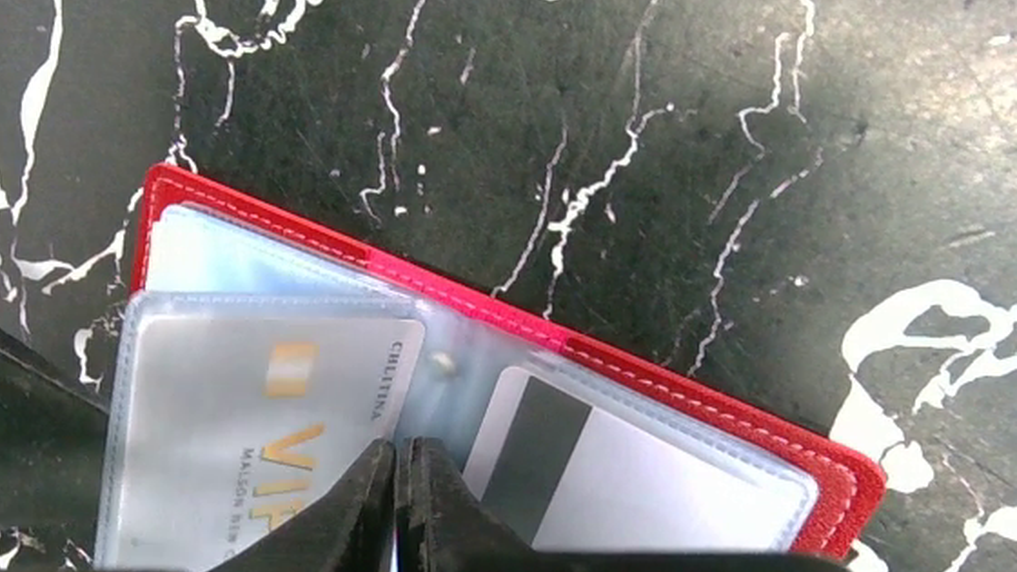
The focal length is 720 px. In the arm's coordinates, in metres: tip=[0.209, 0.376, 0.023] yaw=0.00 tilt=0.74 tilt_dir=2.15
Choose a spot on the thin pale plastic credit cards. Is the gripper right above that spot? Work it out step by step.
Thin pale plastic credit cards: pixel (258, 454)
Where the gripper would land: (399, 449)
Offset right in the image: about -0.015 m
Offset up in the image: about 0.006 m
Image right, in the arm's axes = (cos(yaw), sin(yaw)) = (cos(0.00), sin(0.00)) = (1.000, 0.000)
Image up, in the arm's axes = (-sin(yaw), cos(yaw)) = (0.000, 1.000)
Move = offset right * image right + offset up * image up = -0.015 * (1.000, 0.000) + 0.006 * (0.000, 1.000) = (-0.015, 0.006) m
New position = tip + move = (0.209, 0.376) + (-0.015, 0.006) = (0.194, 0.382) m
Length of the move = sqrt((-0.015)^2 + 0.006^2) = 0.016 m
Lined up (within 0.02 m)? 0.016 < 0.02, so yes
